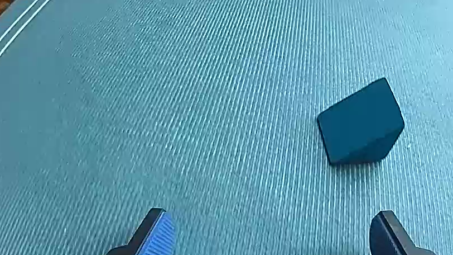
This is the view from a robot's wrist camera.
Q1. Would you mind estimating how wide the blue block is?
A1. 37mm

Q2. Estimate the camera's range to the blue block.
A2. 148mm

